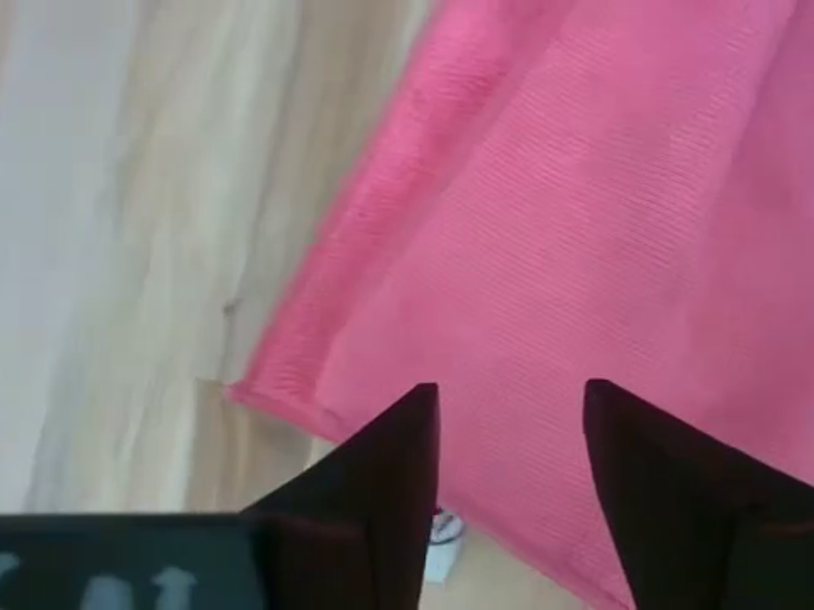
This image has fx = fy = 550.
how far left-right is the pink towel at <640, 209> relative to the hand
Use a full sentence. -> The horizontal offset in the image from the tool tip to the pink towel at <640, 209> is 44 mm right.
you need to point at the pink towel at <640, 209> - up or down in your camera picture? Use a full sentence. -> As shown by the wrist cam, the gripper reaches the pink towel at <640, 209> in aim by moving up.
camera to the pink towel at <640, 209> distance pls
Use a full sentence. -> Along the camera's viewing axis, the pink towel at <640, 209> is 163 mm out.
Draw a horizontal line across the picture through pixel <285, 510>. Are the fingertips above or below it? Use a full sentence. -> In the picture, the fingertips are above pixel <285, 510>.
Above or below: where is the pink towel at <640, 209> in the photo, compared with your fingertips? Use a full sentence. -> The pink towel at <640, 209> appears above the fingertips in the photo.
